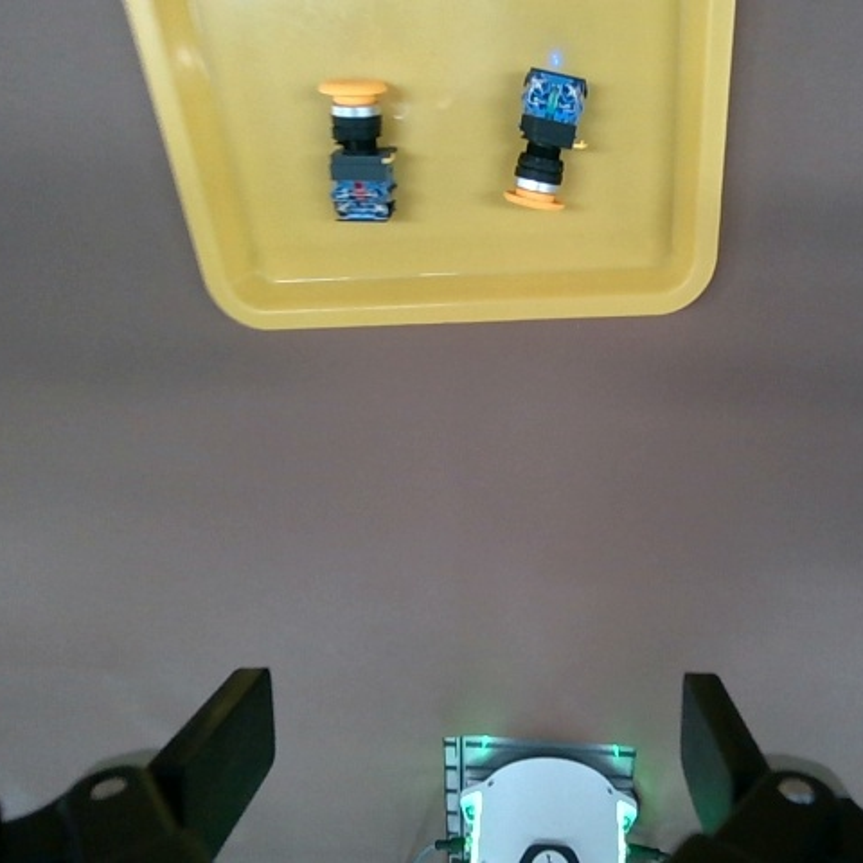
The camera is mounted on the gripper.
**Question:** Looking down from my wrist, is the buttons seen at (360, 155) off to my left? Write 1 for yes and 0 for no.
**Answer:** 1

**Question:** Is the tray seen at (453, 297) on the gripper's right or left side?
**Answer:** Left.

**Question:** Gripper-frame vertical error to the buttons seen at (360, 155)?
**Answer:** Up by 19.6 cm.

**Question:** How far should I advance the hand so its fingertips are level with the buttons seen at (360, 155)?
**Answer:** Approximately 27.5 cm.

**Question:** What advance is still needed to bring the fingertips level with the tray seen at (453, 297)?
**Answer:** Approximately 32.2 cm.

